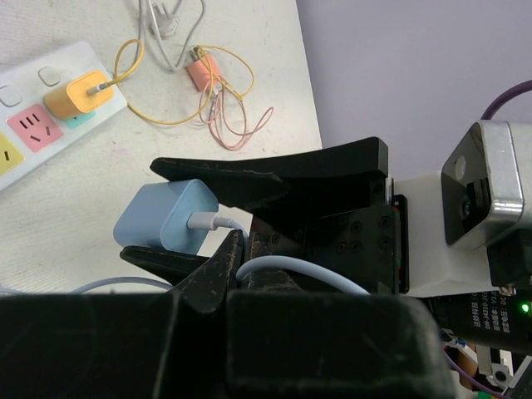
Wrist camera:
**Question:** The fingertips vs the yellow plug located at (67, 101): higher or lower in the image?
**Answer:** Lower

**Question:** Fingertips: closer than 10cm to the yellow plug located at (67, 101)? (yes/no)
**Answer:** No

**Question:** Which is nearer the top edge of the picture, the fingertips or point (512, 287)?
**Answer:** The fingertips

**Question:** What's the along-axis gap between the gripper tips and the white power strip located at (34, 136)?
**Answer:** 145mm

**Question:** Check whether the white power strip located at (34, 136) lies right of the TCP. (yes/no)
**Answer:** No

